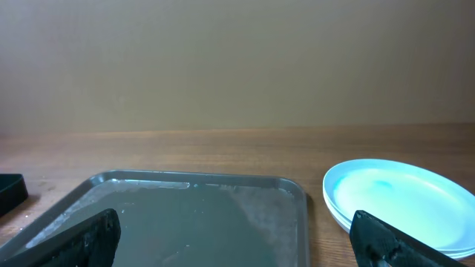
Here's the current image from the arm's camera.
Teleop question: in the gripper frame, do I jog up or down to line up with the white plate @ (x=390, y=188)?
Down.
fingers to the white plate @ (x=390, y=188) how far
Roughly 365 millimetres.
